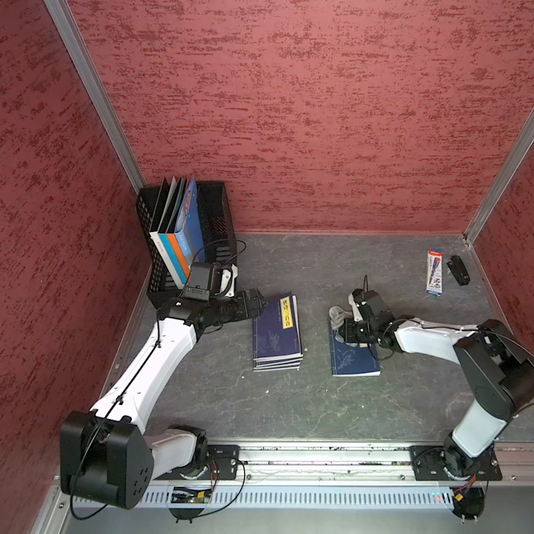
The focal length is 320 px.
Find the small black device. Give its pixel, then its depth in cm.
(455, 265), 109.7 cm
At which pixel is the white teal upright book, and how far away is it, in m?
(159, 233), 0.803 m
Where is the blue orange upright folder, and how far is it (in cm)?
(190, 229), 83.6 cm
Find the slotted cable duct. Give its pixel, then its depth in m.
(339, 497), 0.718 m
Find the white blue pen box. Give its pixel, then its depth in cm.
(434, 256), 115.6 cm
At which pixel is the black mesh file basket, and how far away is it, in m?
(220, 233), 1.158 m
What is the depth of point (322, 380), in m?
0.88
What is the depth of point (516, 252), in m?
1.02
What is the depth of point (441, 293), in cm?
105.3
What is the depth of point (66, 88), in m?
0.77
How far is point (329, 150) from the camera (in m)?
0.99
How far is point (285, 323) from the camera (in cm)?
92.4
